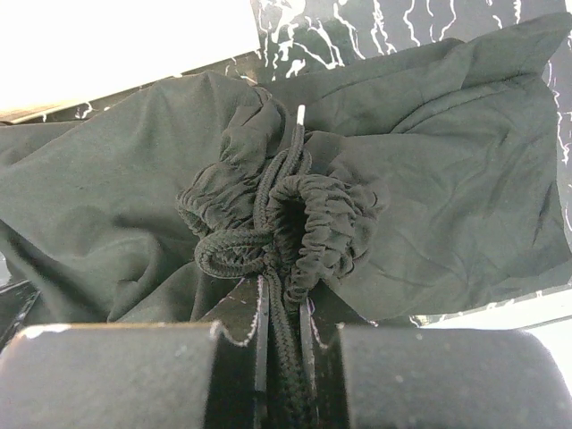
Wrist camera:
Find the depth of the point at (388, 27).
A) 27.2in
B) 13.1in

B) 13.1in

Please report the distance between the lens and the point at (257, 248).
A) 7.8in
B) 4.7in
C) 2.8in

B) 4.7in

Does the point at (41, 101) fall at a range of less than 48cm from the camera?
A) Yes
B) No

A) Yes

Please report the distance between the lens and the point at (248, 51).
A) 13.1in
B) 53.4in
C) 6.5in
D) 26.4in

A) 13.1in

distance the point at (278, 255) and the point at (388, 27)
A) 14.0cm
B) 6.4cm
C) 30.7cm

C) 30.7cm

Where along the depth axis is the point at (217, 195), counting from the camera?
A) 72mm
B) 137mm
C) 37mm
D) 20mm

B) 137mm

